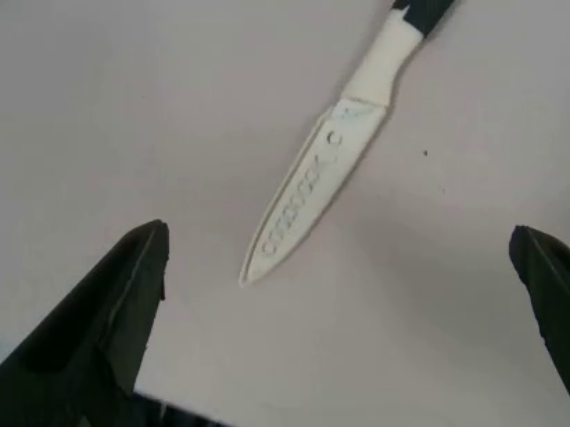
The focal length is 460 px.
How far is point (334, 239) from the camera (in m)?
0.25
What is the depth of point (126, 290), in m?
0.10
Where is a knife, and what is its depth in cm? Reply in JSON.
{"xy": [325, 175], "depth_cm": 24.5}
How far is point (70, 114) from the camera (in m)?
0.28
